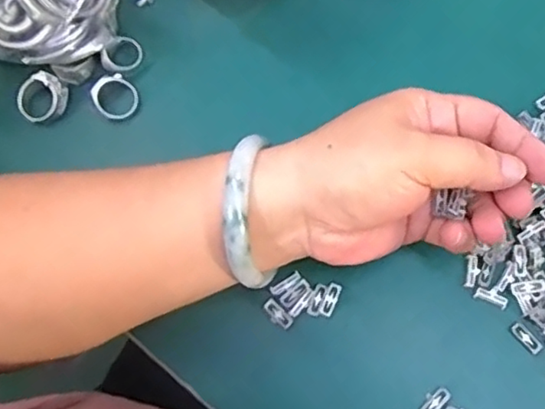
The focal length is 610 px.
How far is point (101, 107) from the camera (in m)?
0.345
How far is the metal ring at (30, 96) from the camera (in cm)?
34.5
